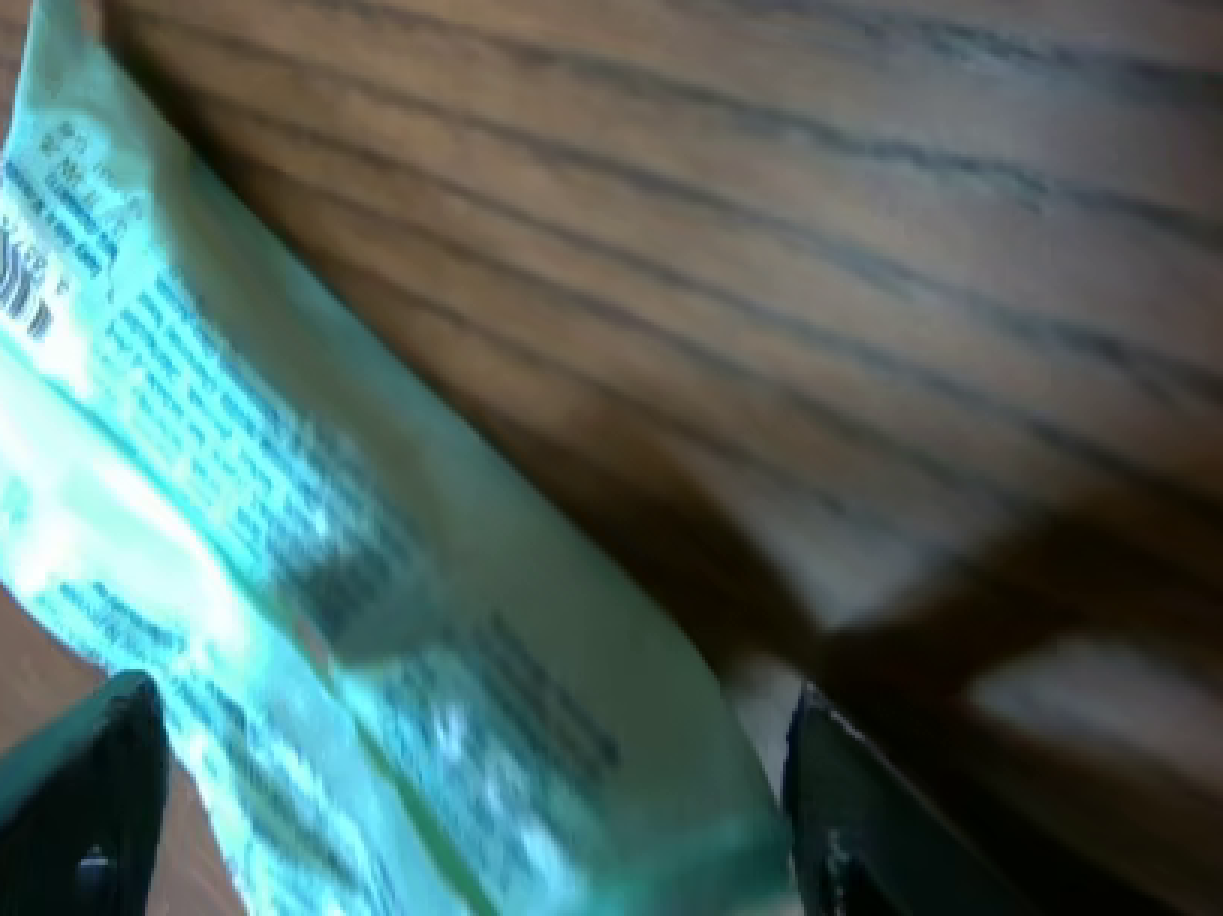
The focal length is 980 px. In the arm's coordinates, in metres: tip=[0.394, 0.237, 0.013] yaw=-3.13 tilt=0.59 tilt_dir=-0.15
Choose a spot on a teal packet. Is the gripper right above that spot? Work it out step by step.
Teal packet: pixel (462, 748)
Where the gripper would land: (468, 727)
Error right in the picture ≈ 0.002 m
Error up in the picture ≈ 0.000 m
Picture right, in the arm's axes = (cos(yaw), sin(yaw)) = (cos(-3.13), sin(-3.13)) = (-1.000, -0.012)
Picture up, in the arm's axes = (-sin(yaw), cos(yaw)) = (0.012, -1.000)
Move = error right * picture right + error up * picture up = 0.002 * (-1.000, -0.012) + 0.000 * (0.012, -1.000) = (-0.002, 0.000) m
Target = tip + move = (0.394, 0.237) + (-0.002, 0.000) = (0.392, 0.237) m
Distance to move = sqrt((-0.002)^2 + 0.000^2) = 0.002 m
Lined up (within 0.02 m)? 0.002 < 0.02, so yes
